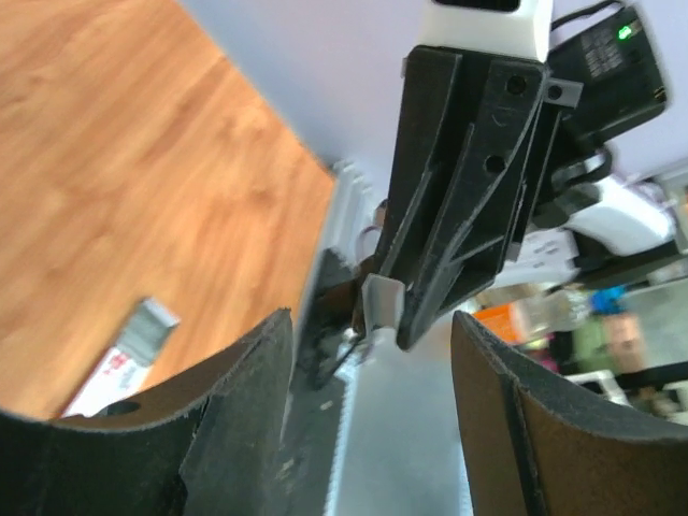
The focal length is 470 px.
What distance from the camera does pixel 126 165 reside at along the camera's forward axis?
1.590ft

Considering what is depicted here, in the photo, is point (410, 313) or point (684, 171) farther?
point (684, 171)

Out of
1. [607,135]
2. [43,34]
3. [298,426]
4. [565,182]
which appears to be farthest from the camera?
[298,426]

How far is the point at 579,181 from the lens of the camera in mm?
295

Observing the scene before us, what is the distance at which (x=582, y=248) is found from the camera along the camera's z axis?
51.1cm

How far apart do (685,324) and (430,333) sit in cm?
392.9

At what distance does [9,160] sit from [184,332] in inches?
8.20

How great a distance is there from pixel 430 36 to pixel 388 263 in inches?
4.09

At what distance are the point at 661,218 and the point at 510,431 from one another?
45.5cm

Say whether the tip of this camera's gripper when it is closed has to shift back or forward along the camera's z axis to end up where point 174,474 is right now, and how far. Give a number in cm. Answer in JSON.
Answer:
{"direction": "back", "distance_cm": 8.9}

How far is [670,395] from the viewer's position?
145.30 inches

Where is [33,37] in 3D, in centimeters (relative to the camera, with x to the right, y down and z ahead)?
(-28.7, -20.5, 44.9)

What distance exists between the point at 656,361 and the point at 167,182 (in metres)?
4.414

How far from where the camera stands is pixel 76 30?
0.488 m

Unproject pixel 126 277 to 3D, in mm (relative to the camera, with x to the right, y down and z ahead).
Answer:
(-202, 19, 446)

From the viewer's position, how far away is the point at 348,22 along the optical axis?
0.668m

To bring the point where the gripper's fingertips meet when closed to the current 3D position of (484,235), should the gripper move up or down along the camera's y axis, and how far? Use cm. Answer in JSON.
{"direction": "up", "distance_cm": 2.9}

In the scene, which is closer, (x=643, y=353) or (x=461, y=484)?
(x=461, y=484)

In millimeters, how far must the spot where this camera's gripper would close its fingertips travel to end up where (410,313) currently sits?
27

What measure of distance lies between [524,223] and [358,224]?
590mm

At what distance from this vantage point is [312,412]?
1.893 feet

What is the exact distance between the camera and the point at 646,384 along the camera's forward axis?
12.349 ft

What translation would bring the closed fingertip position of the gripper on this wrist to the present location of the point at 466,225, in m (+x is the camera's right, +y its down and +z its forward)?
(0.039, -0.032, 0.031)

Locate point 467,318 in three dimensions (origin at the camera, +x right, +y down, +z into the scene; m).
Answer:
(0.035, 0.017, 0.130)

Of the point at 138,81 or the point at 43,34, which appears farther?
the point at 138,81

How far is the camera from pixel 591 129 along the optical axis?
0.825 ft

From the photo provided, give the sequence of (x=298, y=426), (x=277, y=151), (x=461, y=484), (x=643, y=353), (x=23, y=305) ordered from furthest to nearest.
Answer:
(x=643, y=353) → (x=461, y=484) → (x=277, y=151) → (x=298, y=426) → (x=23, y=305)
